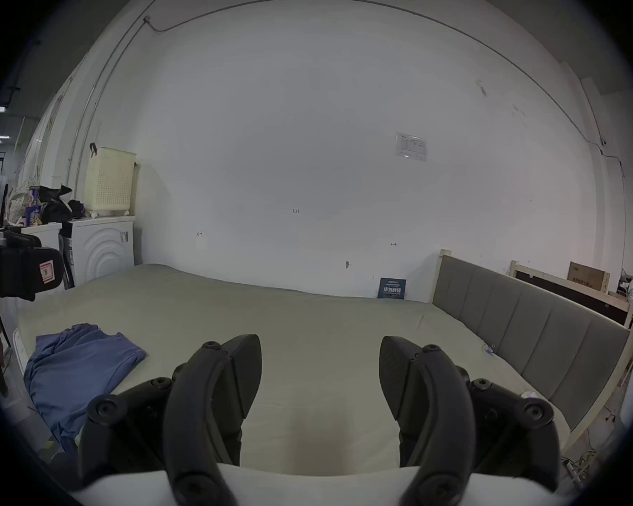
depth of pixel <190, 334>
Report lengths in centimeters. A rough figure will do. Return JSON.
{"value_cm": 57}
how far apart pixel <325, 301> and pixel <485, 209>
Report lengths in centimeters. A rough figure will do. Return JSON.
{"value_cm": 128}
is the camera less than 4.4 centimetres away from pixel <407, 353>
Return JSON.
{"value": false}
Find the distance between pixel <325, 301> and the camera. Report lengths in centimeters. A rough figure will do. Return JSON.
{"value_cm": 106}
